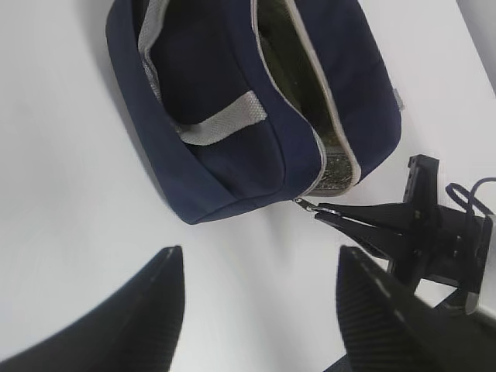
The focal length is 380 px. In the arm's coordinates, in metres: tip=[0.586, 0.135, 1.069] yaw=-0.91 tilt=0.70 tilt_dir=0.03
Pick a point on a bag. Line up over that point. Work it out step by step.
Bag: at (260, 101)
Spot straight below the gripper: (118, 254)
Error right in the image ≈ 0.054 m
Error up in the image ≈ 0.106 m
Image right, in the arm's axes = (cos(yaw), sin(yaw)) = (cos(-0.91), sin(-0.91)) = (0.614, -0.790)
Image up, in the arm's axes = (-sin(yaw), cos(yaw)) = (0.790, 0.614)
Move = error right × image right + error up × image up = 0.054 × (0.614, -0.790) + 0.106 × (0.790, 0.614) = (0.117, 0.022) m
Goal = tip + move = (0.586, 0.135) + (0.117, 0.022) = (0.703, 0.157) m
Length of the move = √(0.117² + 0.022²) = 0.119 m
Lined up before moving (within 0.02 m)? 0.119 ≥ 0.02, so no
